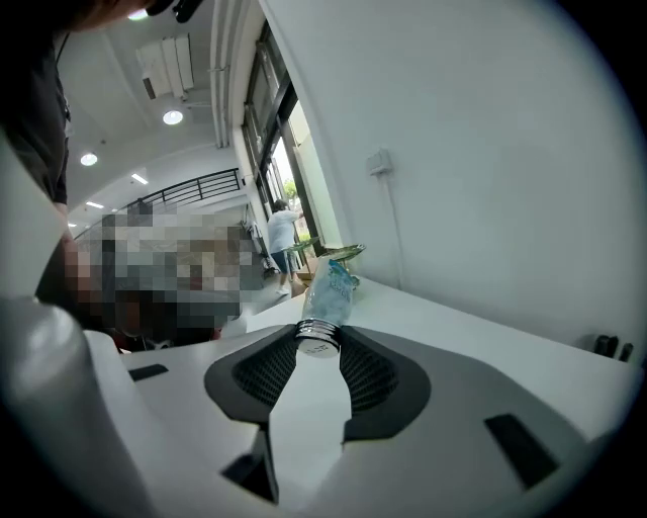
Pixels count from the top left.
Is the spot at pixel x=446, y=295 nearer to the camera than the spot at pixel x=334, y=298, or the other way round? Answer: The spot at pixel x=334, y=298
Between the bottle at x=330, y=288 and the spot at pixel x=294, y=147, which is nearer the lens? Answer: The bottle at x=330, y=288
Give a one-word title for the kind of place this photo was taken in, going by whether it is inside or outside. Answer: Indoors
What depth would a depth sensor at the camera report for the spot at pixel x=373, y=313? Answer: Approx. 48.7 centimeters
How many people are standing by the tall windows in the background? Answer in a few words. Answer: one person
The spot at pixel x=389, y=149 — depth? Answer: Approx. 46.9 centimeters
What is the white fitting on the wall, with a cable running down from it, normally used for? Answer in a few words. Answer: connecting electrical cables or devices
